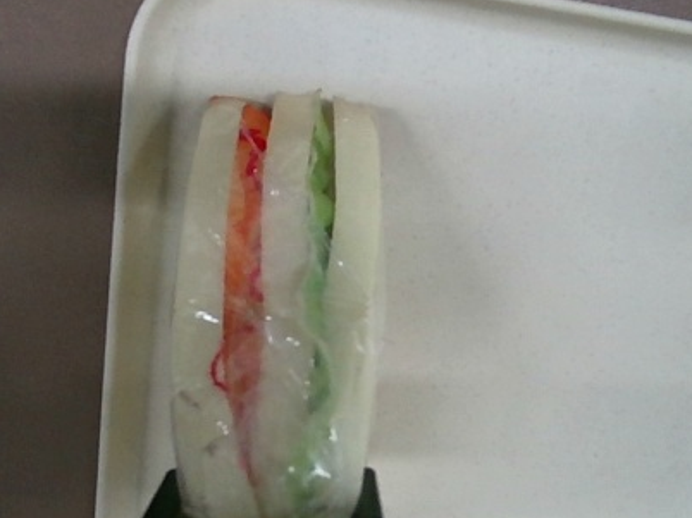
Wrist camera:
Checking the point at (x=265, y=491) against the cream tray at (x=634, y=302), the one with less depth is the point at (x=265, y=491).
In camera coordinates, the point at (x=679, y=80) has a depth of 19.2 centimeters.
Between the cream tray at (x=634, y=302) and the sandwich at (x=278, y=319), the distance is 12.9 centimeters.
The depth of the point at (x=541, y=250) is 20.6 centimeters.
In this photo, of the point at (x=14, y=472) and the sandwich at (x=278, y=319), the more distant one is the point at (x=14, y=472).
